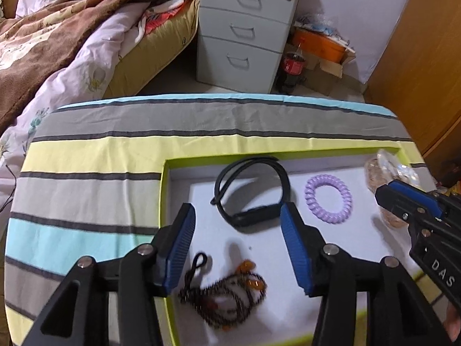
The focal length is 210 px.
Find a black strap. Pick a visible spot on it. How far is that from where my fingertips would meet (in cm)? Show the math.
Where the fingertips would meet: pixel (236, 208), depth ≈ 13.1 cm
Black strap: pixel (262, 213), depth ≈ 16.3 cm
Forward = object depth − fingertip depth = 16.3 − 13.1 = 3.2 cm
Right of the fingertips ≈ 2.0 cm
Down from the fingertips ≈ 1.3 cm
Total distance = √(forward² + right² + down²) = √(3.2² + 2.0² + 1.3²) = 4.0 cm
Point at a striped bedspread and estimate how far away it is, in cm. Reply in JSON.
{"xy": [87, 188], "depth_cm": 16.7}
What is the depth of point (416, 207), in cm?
11.0
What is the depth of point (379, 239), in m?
0.177
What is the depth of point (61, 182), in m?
0.164
